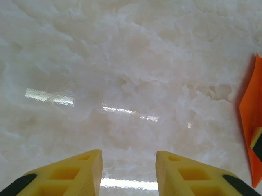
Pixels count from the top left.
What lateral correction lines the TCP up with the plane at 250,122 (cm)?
18.5 to the right

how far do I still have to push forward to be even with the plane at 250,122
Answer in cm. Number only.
13.5

